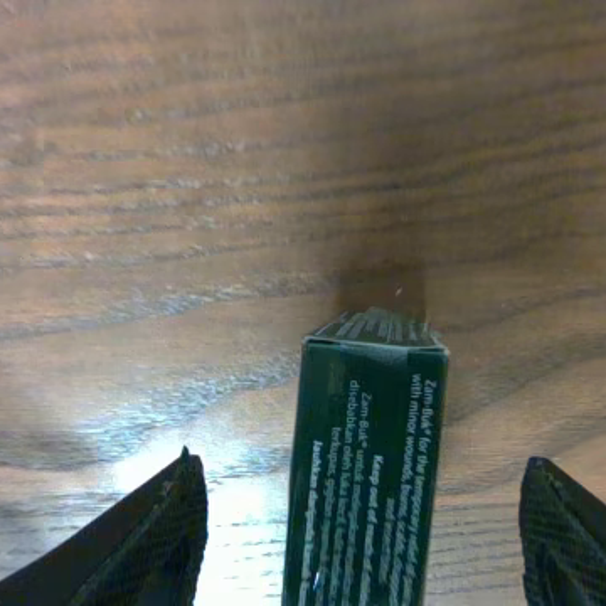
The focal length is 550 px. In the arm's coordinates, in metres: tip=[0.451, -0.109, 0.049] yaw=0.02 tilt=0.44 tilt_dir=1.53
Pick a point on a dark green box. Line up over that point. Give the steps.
Dark green box: at (376, 356)
Where the gripper would land: (360, 501)
Error right in the picture ~ 0.002 m
Error up in the picture ~ 0.026 m
Picture right, in the arm's axes = (cos(yaw), sin(yaw)) = (cos(0.02), sin(0.02)) = (1.000, 0.020)
Picture up, in the arm's axes = (-sin(yaw), cos(yaw)) = (-0.020, 1.000)
Move = error right * picture right + error up * picture up = 0.002 * (1.000, 0.020) + 0.026 * (-0.020, 1.000) = (0.001, 0.026) m
New position = tip + move = (0.451, -0.109) + (0.001, 0.026) = (0.452, -0.083) m
Distance to move = sqrt(0.001**2 + 0.026**2) = 0.026 m
Lined up to begin with (within 0.02 m)? 0.026 >= 0.02, so no
